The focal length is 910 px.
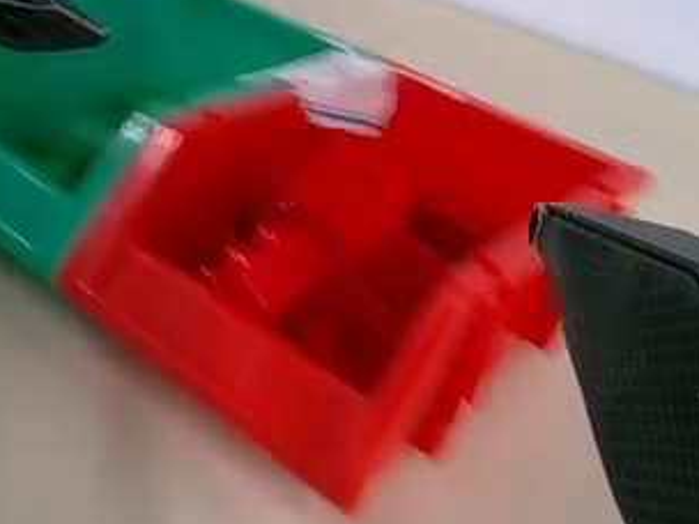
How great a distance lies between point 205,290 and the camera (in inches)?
11.04

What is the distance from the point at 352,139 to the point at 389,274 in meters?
0.098

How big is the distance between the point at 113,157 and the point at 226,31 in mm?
157

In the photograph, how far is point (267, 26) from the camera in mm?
418

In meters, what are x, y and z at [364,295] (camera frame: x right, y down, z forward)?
(0.004, 0.010, 0.297)

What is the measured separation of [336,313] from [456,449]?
2.35 inches

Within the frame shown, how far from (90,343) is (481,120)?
182 mm

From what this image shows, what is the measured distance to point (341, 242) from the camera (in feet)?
0.955

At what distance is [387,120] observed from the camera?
394 mm

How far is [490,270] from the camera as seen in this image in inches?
10.29

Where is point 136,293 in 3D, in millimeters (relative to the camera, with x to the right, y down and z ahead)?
(-67, 10, 283)

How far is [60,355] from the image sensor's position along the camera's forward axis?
0.969 ft

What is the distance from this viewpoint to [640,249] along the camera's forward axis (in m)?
0.090

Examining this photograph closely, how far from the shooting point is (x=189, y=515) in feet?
0.845

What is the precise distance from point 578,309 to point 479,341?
0.165 metres

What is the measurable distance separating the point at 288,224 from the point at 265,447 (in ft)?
0.233

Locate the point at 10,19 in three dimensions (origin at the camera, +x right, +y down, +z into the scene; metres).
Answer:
(-0.110, -0.079, 0.277)

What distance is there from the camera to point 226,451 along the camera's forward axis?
283 mm
